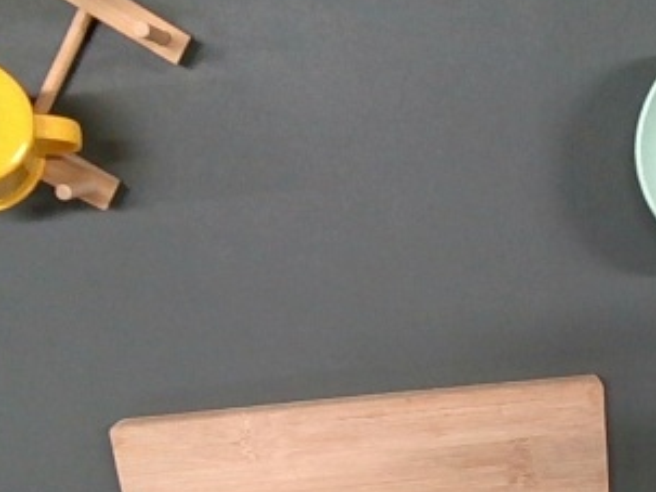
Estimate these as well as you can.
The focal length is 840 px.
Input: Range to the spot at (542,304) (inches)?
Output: 21 inches
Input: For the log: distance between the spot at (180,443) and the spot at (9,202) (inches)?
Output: 7 inches
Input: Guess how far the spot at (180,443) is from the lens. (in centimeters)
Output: 57 centimeters
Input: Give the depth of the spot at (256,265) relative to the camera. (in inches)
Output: 22 inches
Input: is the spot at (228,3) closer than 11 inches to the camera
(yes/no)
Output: No
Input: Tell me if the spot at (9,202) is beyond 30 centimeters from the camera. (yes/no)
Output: Yes
